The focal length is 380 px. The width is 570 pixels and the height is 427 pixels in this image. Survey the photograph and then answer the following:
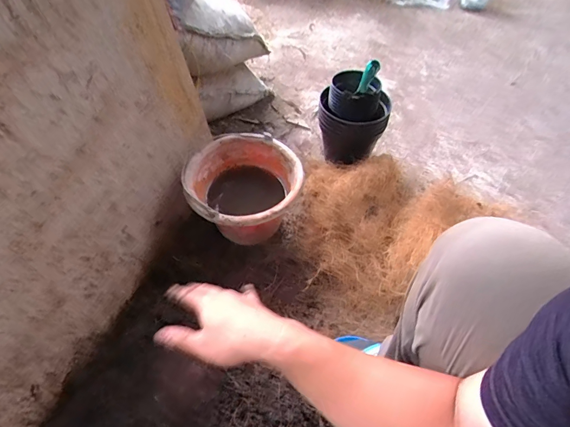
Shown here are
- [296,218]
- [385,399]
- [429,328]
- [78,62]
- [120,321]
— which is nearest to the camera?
[385,399]

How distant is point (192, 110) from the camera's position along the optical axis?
2.811ft

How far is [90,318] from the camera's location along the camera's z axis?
70.3 cm

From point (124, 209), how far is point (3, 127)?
255 mm

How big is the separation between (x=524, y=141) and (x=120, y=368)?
3.717ft

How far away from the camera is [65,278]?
641 millimetres

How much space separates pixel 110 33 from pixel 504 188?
0.937 m

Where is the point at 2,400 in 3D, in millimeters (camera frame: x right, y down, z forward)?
(-428, 284, 584)

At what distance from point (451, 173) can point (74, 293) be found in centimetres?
90.1

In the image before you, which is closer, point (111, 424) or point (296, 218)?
point (111, 424)

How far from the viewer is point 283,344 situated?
343mm

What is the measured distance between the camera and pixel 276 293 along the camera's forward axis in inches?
31.91

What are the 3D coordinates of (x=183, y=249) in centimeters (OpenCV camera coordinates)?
(-22.0, 7.8, 83.4)

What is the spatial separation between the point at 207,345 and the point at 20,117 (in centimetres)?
42.7

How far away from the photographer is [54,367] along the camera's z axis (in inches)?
25.91

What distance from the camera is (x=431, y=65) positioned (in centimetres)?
132.1

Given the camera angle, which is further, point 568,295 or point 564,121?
point 564,121

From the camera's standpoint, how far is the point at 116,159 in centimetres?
69.3

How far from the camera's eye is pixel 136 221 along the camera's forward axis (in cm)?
76.9

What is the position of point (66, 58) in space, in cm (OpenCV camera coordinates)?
(-32.6, -23.2, 57.4)

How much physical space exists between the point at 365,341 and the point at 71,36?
71.1cm

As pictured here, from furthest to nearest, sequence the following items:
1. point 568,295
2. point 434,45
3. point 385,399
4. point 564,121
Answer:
point 434,45 → point 564,121 → point 385,399 → point 568,295

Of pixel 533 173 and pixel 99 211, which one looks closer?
pixel 99 211
